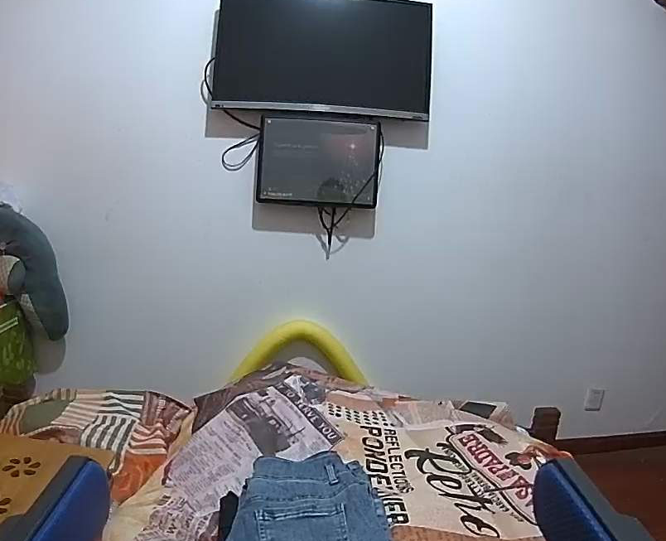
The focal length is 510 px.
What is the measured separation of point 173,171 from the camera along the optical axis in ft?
5.530

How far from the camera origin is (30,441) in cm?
86.4

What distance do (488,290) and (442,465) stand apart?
43.35 inches

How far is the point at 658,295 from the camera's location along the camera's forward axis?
1.904 meters

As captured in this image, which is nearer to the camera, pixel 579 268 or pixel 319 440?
pixel 319 440

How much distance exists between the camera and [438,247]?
1.792 m

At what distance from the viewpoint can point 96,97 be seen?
64.03 inches

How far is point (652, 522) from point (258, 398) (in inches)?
60.21

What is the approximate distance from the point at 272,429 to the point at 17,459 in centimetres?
50.9

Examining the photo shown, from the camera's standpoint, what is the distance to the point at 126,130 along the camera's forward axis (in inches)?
65.07

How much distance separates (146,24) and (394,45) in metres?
0.884

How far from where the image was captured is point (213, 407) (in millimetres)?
1005

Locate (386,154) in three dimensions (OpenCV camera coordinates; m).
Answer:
(0.185, -0.404, 1.735)

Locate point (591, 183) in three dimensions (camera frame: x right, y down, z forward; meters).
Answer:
(1.017, -0.361, 1.812)

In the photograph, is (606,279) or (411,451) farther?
(606,279)

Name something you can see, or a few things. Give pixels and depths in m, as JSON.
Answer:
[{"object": "newspaper-print cover", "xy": [450, 470], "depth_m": 0.827}, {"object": "wall TV", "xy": [322, 52], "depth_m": 1.604}]

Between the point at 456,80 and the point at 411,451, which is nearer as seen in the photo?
the point at 411,451

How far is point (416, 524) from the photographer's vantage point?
625 millimetres
